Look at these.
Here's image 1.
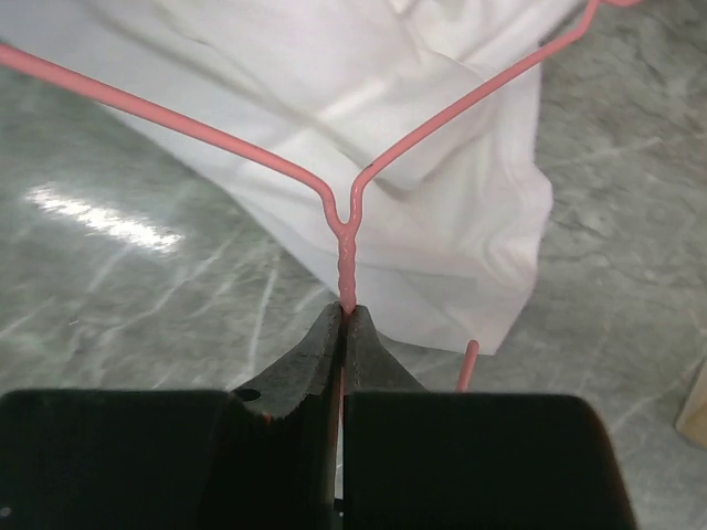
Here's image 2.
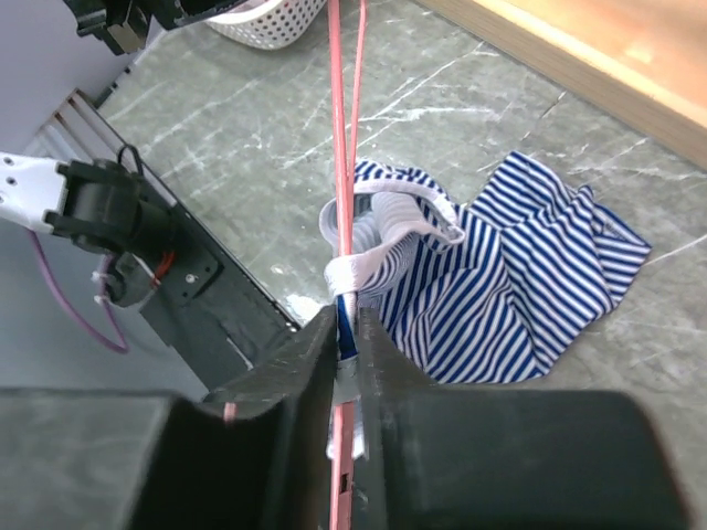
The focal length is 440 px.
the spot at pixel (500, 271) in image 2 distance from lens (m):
0.399
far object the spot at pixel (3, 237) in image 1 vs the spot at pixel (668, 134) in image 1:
spot at pixel (668, 134) in image 1
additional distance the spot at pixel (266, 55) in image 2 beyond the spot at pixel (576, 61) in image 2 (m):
0.157
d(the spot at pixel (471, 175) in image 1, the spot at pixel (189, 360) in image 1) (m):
0.172
